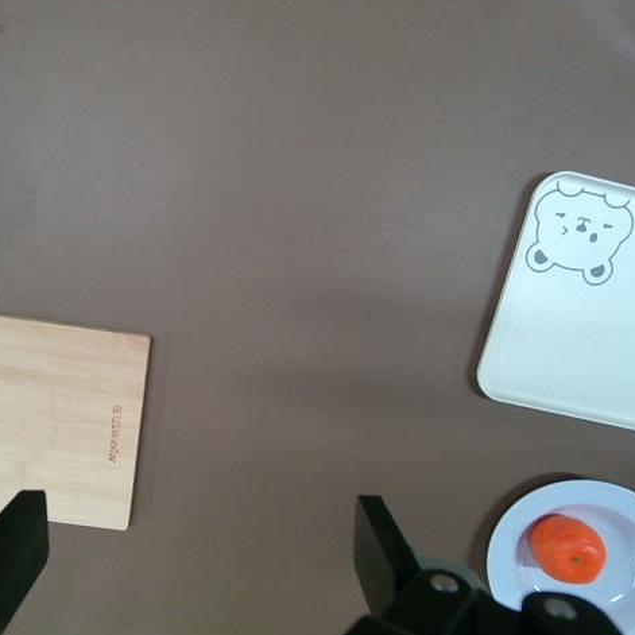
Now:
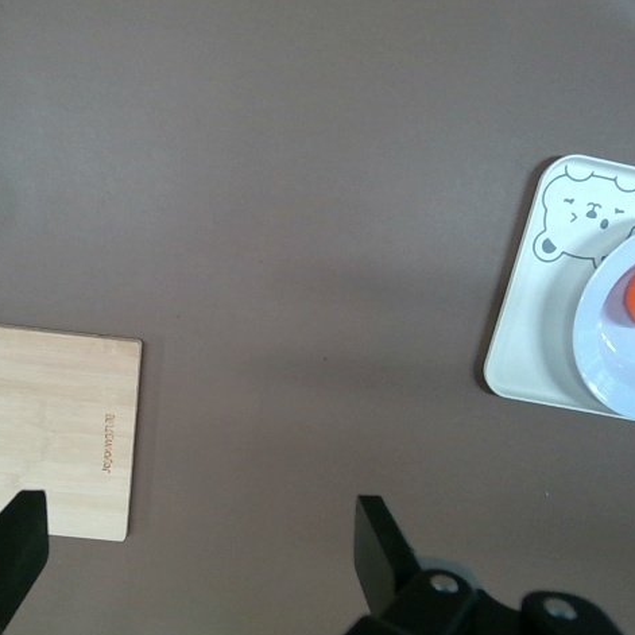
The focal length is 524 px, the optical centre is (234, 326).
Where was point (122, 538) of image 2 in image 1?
[124, 527]
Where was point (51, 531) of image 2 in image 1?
[56, 519]
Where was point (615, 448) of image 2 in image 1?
[602, 453]
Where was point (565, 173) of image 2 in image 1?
[557, 188]
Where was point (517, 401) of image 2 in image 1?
[509, 405]
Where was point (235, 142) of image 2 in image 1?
[246, 149]
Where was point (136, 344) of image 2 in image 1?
[146, 339]
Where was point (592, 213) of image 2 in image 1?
[582, 227]
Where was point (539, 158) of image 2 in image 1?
[533, 172]
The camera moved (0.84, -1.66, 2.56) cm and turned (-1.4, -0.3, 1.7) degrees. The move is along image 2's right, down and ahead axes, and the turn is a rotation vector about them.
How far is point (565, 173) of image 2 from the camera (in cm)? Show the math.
Match in image 1: (557, 188)
Lens distortion: small
With the camera's turn undone = (557, 188) rotated by (1.4, 0.3, -1.7) degrees = (559, 164)
Disparity in y = 164 - 173 = -9 px, too small to triangulate
Estimated depth ≈ 54.6 cm
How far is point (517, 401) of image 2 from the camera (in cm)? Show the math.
Match in image 1: (509, 405)
Lens distortion: small
With the camera's turn undone = (509, 405) rotated by (1.4, 0.3, -1.7) degrees = (514, 384)
Disparity in y = 384 - 401 = -17 px
Pixels from centre = 384 - 326 = 58 px
Depth = (focal length · move down - pixels from centre · move ahead) / disparity = (524 · (-1.66) - 58 · 2.56) / (-17) = (-869.84 - 148.48) / (-17) = -1018.32 / (-17) = 59.9 cm
